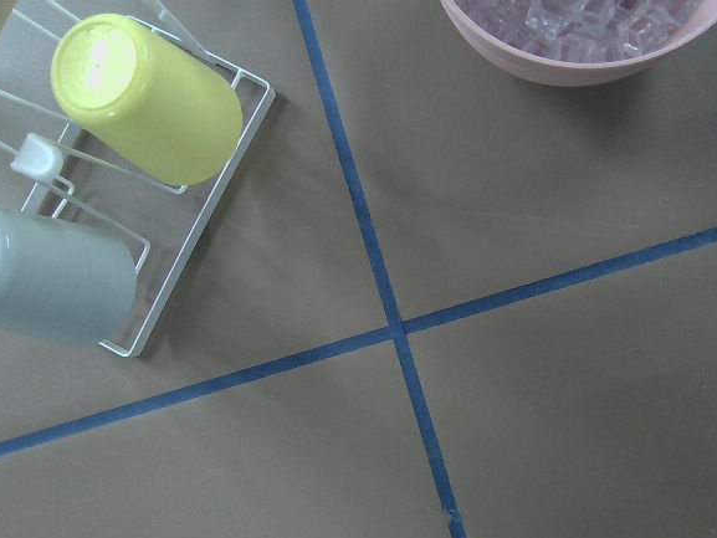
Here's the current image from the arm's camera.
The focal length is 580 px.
If an outpainting tool extended the scene outward past the pink cup near x=546, y=71, away from the cream-yellow cup near x=126, y=83, which border would grow, right or left?
right
If you stood opposite the camera facing the lens, which side is the pink cup near x=546, y=71 on, left or right?
left
